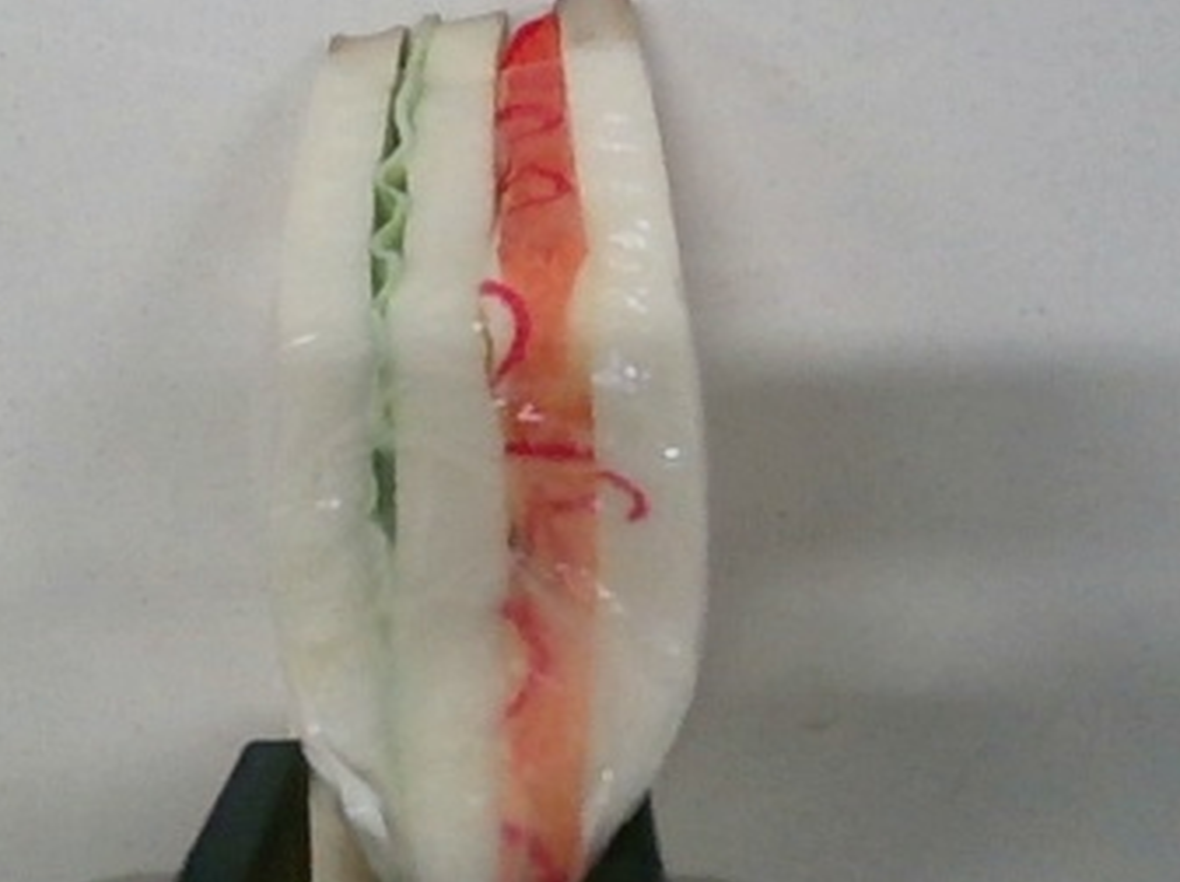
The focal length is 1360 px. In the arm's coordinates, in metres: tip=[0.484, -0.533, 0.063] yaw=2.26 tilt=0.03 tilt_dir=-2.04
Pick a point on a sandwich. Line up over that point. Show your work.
Sandwich: pixel (488, 537)
Where the gripper would land: (447, 813)
Error right in the picture ≈ 0.006 m
Error up in the picture ≈ 0.039 m
Picture right, in the arm's axes = (cos(yaw), sin(yaw)) = (cos(2.26), sin(2.26)) = (-0.636, 0.772)
Picture up, in the arm's axes = (-sin(yaw), cos(yaw)) = (-0.772, -0.636)
Move = error right · picture right + error up · picture up = 0.006 · (-0.636, 0.772) + 0.039 · (-0.772, -0.636) = (-0.034, -0.020) m
Target = tip + move = (0.484, -0.533) + (-0.034, -0.020) = (0.450, -0.553) m
Length of the move = √((-0.034)² + (-0.020)²) = 0.039 m
Already lined up (within 0.02 m)? 0.039 ≥ 0.02, so no
